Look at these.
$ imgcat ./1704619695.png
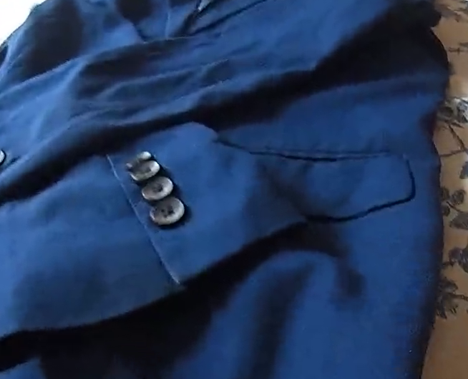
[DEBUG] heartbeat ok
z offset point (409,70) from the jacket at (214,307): 11.8 centimetres
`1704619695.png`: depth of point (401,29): 27.6 centimetres
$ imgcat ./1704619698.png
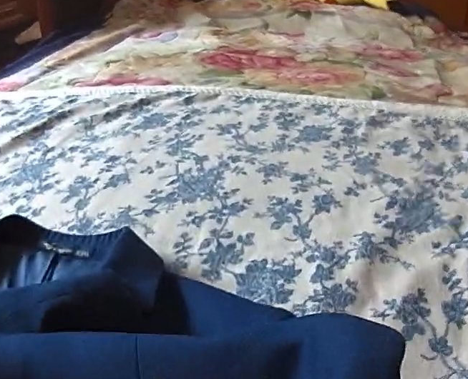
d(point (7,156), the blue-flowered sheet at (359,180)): 46.9 centimetres
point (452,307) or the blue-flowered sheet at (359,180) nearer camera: Point (452,307)
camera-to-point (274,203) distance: 43.1 centimetres
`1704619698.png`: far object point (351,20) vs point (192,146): Point (351,20)
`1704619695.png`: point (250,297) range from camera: 14.4 centimetres
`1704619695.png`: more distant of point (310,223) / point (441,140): Point (441,140)
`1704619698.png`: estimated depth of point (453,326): 28.0 centimetres
